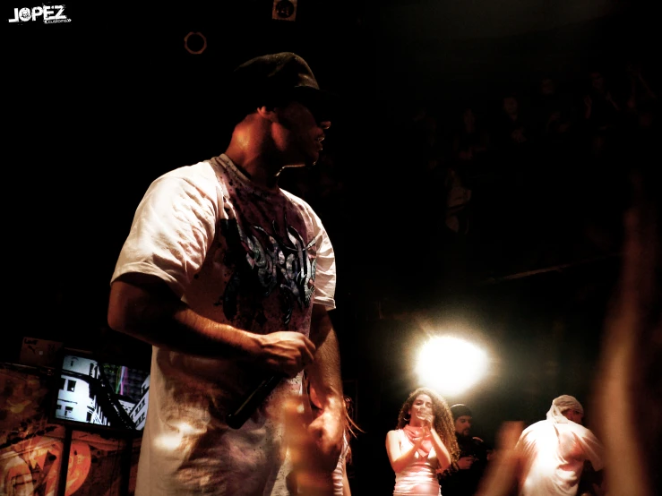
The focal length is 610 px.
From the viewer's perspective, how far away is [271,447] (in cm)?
144

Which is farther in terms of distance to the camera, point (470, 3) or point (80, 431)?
point (470, 3)

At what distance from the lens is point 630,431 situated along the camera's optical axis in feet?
19.2

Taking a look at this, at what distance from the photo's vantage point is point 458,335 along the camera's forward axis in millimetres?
7191

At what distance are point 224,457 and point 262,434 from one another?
4.5 inches

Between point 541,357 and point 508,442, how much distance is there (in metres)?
1.01

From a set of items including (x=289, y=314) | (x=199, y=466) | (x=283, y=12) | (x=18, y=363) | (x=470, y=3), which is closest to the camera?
(x=199, y=466)

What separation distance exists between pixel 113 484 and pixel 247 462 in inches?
239

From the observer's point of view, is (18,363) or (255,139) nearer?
(255,139)

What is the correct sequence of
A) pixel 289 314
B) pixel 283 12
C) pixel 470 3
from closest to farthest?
pixel 289 314 → pixel 283 12 → pixel 470 3

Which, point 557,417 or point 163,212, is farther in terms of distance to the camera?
point 557,417

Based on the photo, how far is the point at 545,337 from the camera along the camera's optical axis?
6770mm

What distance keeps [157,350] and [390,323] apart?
621cm

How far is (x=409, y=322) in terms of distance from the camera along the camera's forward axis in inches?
292

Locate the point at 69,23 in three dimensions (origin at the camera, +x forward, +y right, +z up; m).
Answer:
(4.64, -2.00, 1.72)

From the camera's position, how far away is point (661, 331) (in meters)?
5.68

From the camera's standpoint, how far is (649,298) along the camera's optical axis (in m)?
5.95

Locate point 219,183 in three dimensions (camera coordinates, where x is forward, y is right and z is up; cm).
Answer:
(160, -29, 17)

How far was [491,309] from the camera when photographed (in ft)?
23.1

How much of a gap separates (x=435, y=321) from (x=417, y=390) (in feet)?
3.12

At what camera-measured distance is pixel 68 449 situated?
630 cm

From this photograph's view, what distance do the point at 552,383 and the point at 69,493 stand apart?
527 cm

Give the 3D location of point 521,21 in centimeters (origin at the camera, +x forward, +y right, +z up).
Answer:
(855, 270, 321)
